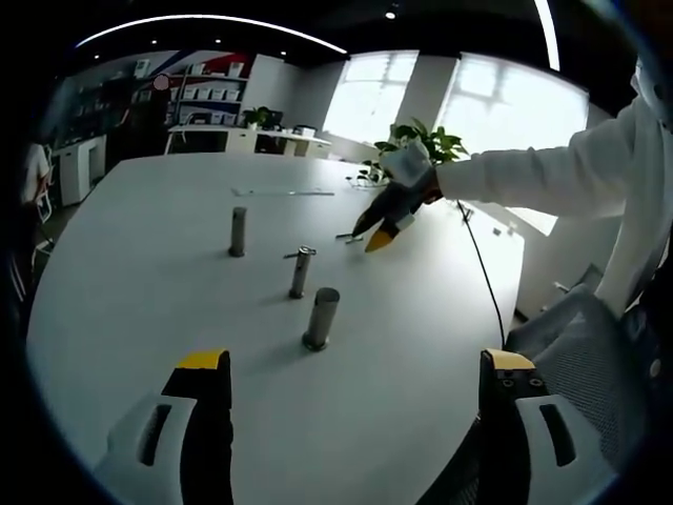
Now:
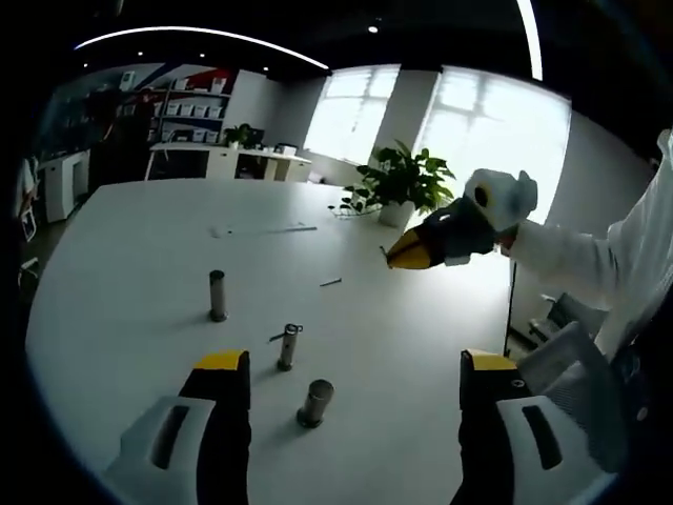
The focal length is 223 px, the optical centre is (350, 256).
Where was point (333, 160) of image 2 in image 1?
[353, 143]
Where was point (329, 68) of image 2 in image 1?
[348, 53]
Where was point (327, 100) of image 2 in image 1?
[346, 84]
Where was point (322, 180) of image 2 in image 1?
[341, 160]
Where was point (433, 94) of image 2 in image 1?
[452, 79]
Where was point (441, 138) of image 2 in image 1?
[459, 120]
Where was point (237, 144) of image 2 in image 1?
[255, 125]
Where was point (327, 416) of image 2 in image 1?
[331, 340]
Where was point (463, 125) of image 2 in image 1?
[481, 110]
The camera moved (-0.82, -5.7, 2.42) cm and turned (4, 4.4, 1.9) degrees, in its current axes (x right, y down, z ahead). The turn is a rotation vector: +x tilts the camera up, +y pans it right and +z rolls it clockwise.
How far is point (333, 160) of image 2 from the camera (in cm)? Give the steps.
Match in image 1: (353, 143)
Lens distortion: too large to triangulate
Depth by eye ≈ 346.9 cm
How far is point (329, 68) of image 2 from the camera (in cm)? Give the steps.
Match in image 1: (348, 53)
Lens distortion: too large to triangulate
Depth by eye ≈ 323.4 cm
